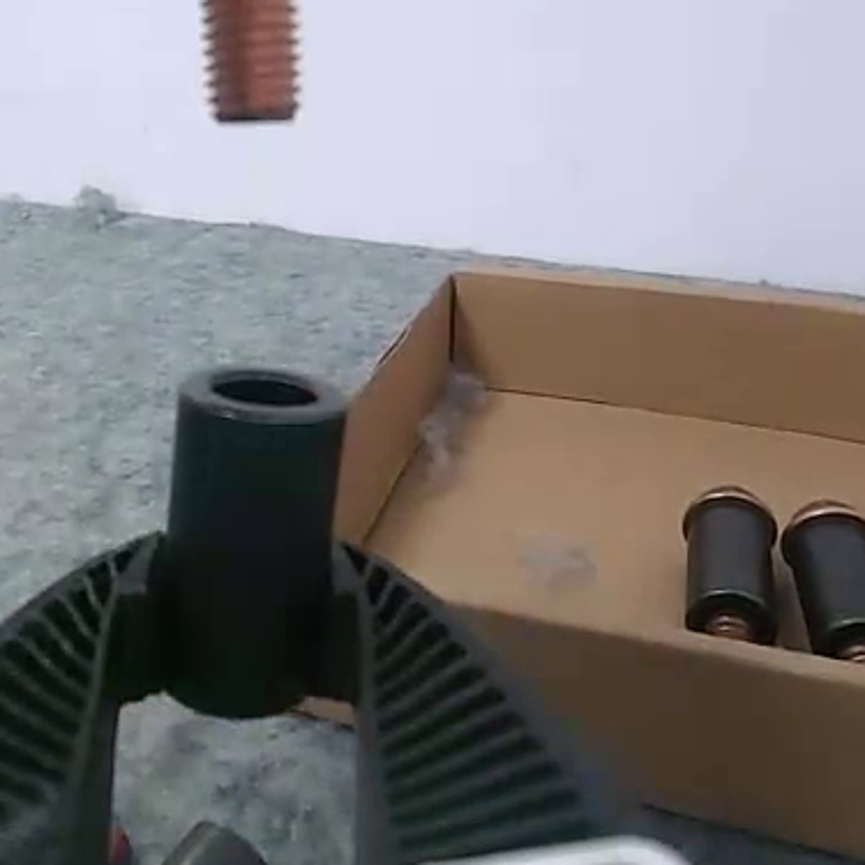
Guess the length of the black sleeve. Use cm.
3.9 cm.
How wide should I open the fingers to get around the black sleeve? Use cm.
1.8 cm.
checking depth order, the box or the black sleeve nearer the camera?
The black sleeve.
